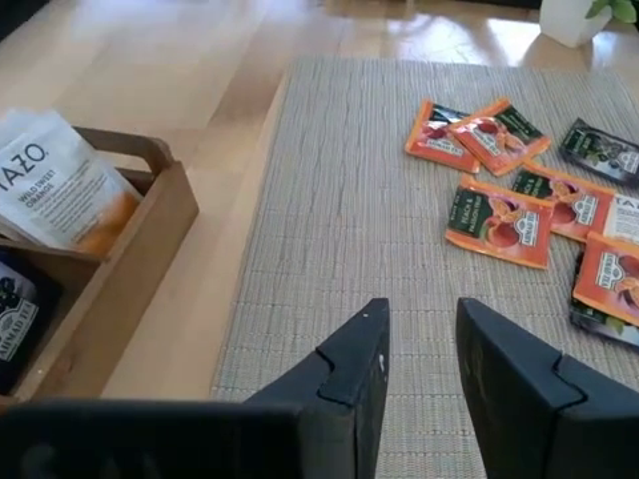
Imagine wiping the image blank with a sideways stroke beginning at the left border. Does the white TAZO packet located at [29, 177] vanish ahead of the centre point?
1. no 2. yes
2. yes
Compared with panning right, does panning the camera left carry more or less chance of the orange tea sachet located at [499, 218] blocking the middle of the view?
1. more 2. less
2. less
